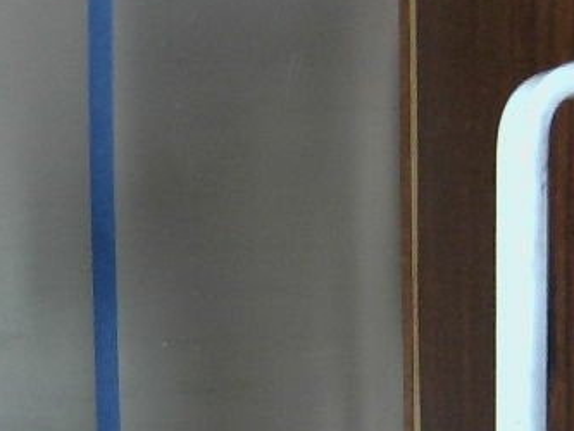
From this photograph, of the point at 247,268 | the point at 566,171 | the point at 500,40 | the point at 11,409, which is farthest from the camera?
the point at 247,268

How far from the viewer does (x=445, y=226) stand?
329 mm

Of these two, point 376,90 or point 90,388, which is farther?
point 376,90

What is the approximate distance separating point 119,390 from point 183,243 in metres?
0.068

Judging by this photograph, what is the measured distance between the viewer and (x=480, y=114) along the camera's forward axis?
30.3 cm

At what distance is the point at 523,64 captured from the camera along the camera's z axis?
0.273m

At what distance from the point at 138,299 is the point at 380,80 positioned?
0.143 metres

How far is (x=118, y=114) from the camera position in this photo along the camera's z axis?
0.332 metres

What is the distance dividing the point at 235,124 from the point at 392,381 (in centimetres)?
13.4

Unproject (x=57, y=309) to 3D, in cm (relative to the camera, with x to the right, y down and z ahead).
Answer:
(-9.5, 3.9, 32.3)

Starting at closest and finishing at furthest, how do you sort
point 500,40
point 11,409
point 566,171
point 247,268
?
point 566,171
point 500,40
point 11,409
point 247,268

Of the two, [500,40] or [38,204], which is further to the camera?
[38,204]

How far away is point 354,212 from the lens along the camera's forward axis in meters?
0.360

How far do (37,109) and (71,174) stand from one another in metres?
0.030

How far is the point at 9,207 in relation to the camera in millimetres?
318

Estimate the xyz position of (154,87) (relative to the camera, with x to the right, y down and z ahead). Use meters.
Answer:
(-0.056, -0.054, 0.336)

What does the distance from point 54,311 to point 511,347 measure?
0.188 m

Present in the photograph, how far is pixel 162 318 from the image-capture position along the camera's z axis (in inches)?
13.18

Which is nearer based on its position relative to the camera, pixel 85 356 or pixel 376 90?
pixel 85 356

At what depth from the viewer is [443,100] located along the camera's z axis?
33.0 cm

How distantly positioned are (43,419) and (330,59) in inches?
7.75

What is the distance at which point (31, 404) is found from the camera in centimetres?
31.8

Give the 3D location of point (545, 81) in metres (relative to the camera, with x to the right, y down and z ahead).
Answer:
(0.064, -0.033, 0.213)
